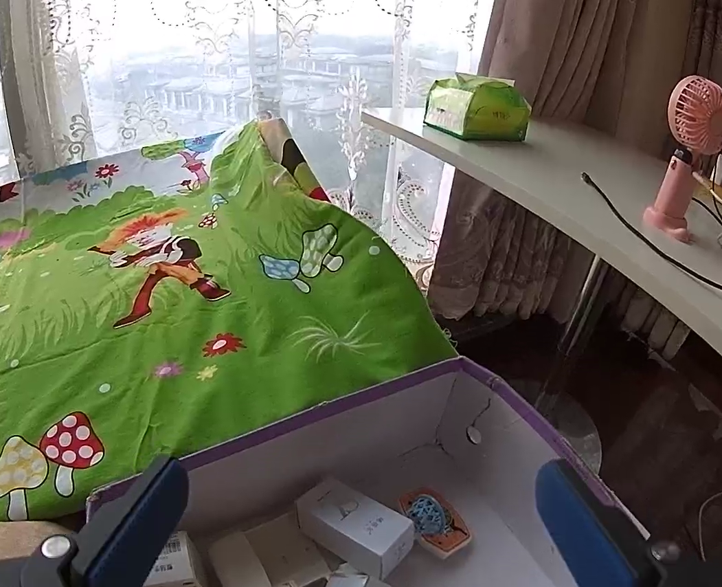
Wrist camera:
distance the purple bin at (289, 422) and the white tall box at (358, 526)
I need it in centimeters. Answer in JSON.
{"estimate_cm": 9.2}
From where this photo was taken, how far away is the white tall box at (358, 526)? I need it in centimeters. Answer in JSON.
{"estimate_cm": 26.9}
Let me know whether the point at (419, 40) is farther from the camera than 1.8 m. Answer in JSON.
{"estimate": false}
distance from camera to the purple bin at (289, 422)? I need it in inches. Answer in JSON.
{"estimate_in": 10.6}
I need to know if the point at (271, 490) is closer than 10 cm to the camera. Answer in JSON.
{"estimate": false}
